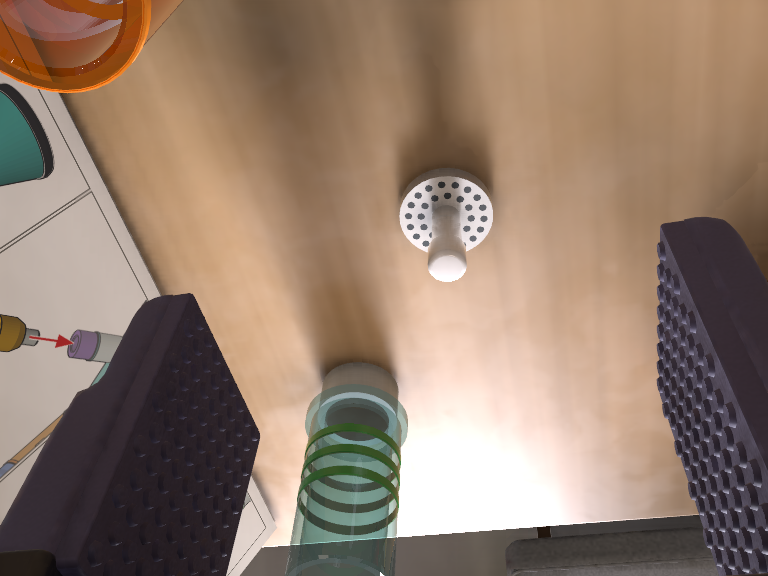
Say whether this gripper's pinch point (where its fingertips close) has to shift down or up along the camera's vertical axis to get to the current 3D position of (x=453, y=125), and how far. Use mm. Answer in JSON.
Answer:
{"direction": "up", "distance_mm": 74}

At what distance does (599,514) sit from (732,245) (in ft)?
1.227

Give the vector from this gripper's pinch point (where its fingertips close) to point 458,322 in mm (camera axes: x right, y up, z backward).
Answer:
(27, -7, -222)

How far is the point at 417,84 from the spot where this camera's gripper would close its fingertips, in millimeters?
174

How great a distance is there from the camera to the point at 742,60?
0.881ft

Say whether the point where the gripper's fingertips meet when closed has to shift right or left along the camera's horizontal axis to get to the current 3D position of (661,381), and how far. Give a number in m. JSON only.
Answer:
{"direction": "right", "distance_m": 0.040}

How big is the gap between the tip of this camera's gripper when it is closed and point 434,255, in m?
0.148

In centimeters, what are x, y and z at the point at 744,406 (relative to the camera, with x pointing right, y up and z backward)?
(4.0, -1.3, -8.2)

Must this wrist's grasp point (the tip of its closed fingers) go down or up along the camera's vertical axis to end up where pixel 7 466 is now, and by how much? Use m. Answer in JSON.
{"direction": "down", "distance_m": 0.063}

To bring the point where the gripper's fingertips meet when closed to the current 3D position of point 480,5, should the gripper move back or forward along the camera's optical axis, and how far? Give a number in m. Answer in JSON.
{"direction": "forward", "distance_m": 0.131}

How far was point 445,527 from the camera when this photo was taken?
457 mm

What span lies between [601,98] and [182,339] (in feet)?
0.701

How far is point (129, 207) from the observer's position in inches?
12.70

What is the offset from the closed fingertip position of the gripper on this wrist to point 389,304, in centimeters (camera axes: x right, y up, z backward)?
(-0.6, 0.2, -21.8)

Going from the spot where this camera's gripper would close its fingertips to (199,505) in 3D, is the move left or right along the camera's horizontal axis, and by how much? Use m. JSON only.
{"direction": "left", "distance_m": 0.038}

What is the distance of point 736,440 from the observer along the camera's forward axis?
86mm

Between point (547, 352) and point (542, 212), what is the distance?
0.082 m

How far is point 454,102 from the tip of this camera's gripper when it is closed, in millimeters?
175

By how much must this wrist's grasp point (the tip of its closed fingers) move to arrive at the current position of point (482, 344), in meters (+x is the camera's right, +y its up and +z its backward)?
(0.040, -0.018, -0.230)

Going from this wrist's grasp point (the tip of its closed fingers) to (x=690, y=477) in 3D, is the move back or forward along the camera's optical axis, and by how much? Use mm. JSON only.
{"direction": "back", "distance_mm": 18}
